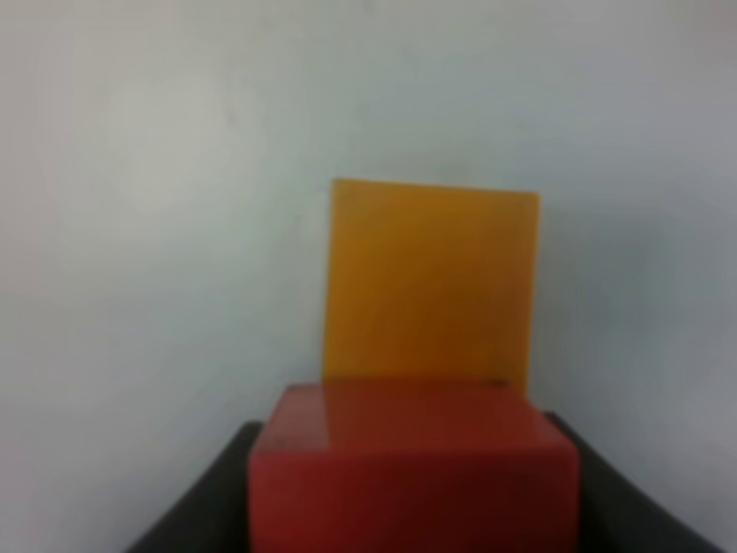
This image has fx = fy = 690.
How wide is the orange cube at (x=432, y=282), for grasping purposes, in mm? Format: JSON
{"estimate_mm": 41}
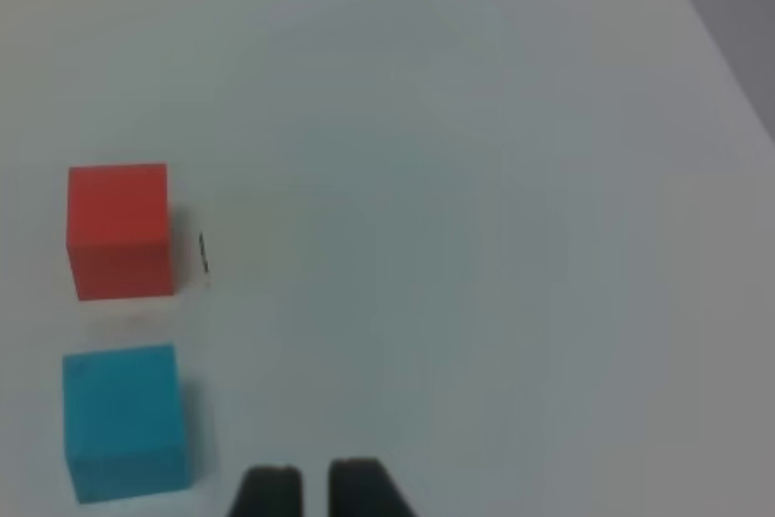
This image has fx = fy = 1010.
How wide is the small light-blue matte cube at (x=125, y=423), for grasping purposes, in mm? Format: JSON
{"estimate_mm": 41}
